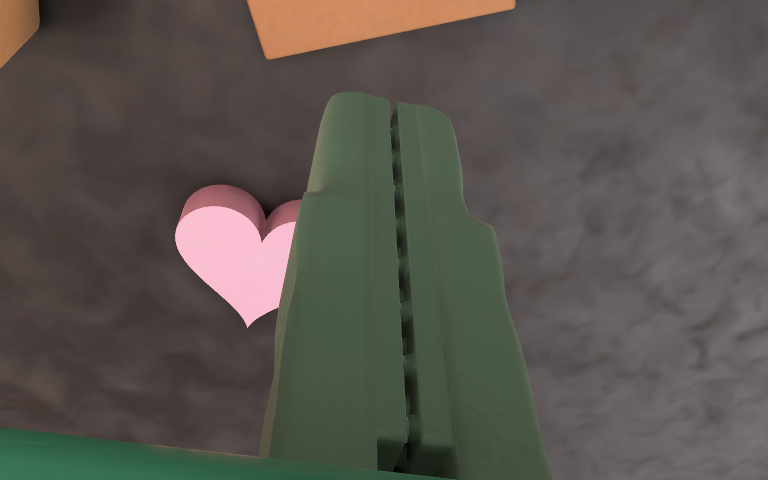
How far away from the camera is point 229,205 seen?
39.9cm

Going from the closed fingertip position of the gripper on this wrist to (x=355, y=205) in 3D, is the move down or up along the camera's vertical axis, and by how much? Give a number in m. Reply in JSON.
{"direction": "down", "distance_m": 0.024}

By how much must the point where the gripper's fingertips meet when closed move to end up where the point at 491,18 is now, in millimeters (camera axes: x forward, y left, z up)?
(211, -56, 84)

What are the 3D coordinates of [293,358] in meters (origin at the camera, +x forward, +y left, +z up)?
(0.072, 0.009, -0.012)

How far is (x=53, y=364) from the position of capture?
0.506m

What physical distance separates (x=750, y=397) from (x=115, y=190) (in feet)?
1.612

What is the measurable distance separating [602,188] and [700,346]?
6.78 inches

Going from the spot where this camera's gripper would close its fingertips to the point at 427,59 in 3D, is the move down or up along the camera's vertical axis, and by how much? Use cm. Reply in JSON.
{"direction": "up", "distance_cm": 6.7}

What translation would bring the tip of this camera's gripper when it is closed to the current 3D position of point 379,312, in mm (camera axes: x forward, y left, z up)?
(-63, -1, -37)

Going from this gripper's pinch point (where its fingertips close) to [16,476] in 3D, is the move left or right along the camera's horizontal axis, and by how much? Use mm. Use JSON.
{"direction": "left", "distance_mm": 22}

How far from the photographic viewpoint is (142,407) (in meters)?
0.538

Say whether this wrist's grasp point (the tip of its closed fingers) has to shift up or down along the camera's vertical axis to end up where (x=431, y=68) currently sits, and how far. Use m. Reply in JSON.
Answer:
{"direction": "up", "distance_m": 0.063}

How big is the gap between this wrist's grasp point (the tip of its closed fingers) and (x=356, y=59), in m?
0.233

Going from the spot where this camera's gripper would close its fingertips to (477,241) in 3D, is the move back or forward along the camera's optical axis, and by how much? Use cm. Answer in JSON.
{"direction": "back", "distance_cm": 4.9}

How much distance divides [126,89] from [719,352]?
0.442 metres

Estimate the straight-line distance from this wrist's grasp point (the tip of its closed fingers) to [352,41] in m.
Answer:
0.224

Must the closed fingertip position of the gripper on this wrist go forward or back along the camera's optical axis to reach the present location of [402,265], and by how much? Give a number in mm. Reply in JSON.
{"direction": "back", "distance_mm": 53}

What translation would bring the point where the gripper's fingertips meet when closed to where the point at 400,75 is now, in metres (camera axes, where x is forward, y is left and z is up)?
(0.229, -0.010, 0.059)

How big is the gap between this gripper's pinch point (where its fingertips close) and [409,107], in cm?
2.4

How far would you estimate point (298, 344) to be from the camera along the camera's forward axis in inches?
2.89
